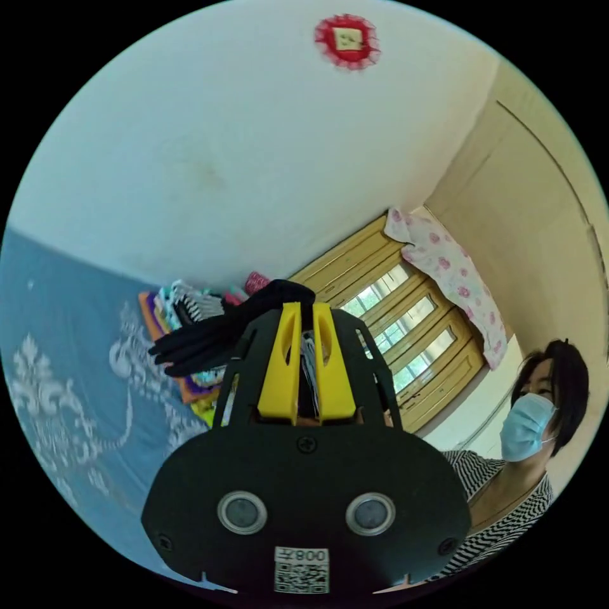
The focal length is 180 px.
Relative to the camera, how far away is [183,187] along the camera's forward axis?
500 mm

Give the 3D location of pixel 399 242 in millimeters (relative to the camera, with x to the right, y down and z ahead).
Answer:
(1196, -871, 2002)

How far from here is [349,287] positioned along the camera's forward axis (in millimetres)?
2139

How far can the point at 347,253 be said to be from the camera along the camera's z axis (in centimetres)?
213.2

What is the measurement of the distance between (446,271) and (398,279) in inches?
27.31

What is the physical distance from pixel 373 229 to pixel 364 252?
33.1cm

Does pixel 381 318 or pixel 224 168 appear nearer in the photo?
pixel 224 168

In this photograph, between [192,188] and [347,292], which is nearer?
[192,188]

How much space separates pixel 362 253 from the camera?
209.9 cm

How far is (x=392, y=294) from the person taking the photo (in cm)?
207.2

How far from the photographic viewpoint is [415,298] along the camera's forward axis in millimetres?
2015

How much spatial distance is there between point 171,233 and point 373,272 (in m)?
2.061

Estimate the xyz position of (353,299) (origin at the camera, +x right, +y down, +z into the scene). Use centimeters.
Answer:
(58.5, -13.3, 214.9)

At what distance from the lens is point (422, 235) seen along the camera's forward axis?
78.28 inches

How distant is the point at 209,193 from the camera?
2.007 feet

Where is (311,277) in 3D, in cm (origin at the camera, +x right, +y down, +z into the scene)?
(7.2, -41.2, 220.8)

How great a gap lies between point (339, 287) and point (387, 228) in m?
0.991

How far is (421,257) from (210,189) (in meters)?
2.279

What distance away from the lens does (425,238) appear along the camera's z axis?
1.974 m

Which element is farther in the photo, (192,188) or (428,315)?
(428,315)

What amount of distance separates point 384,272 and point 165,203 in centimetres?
219.5
